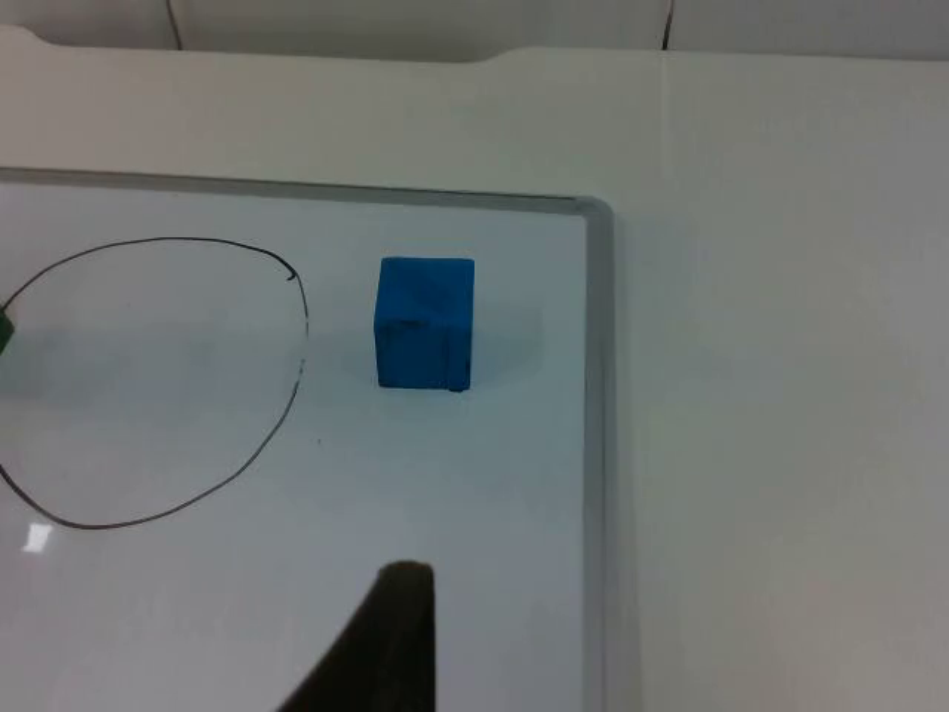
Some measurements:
- Ignore everything else; how wide is the blue cube? Tell me briefly.
- Just about 49 mm.
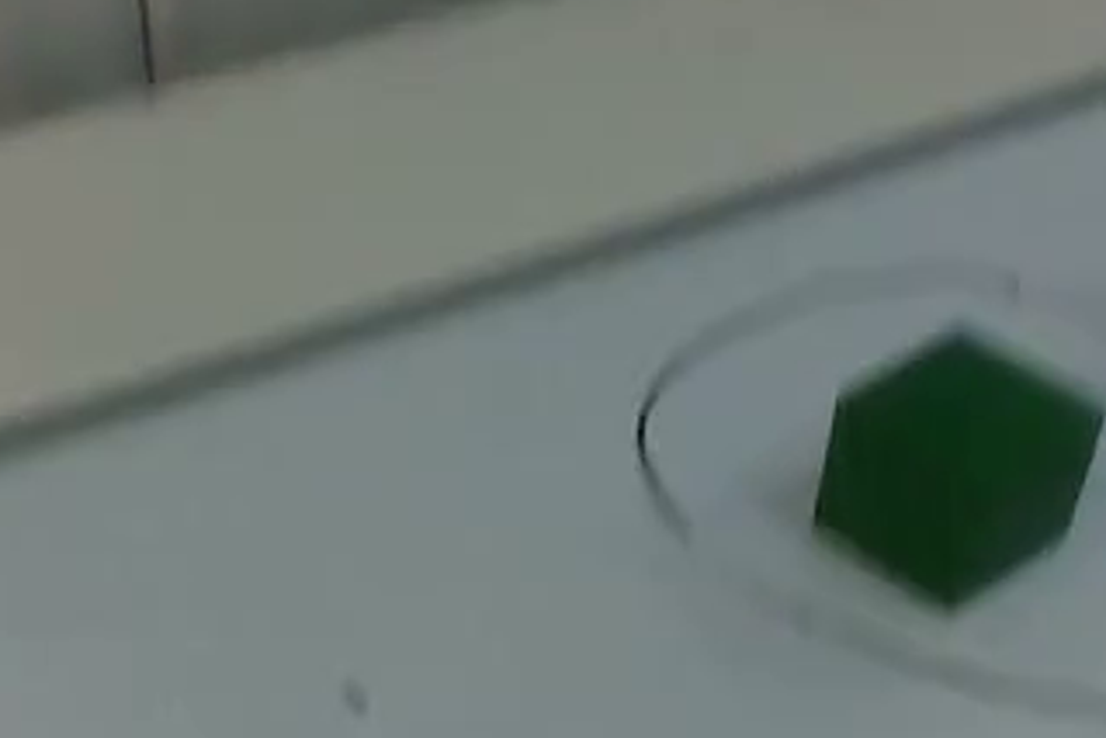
- Ignore everything else; how wide is the green cube? Tell me briefly.
- Just about 73 mm.
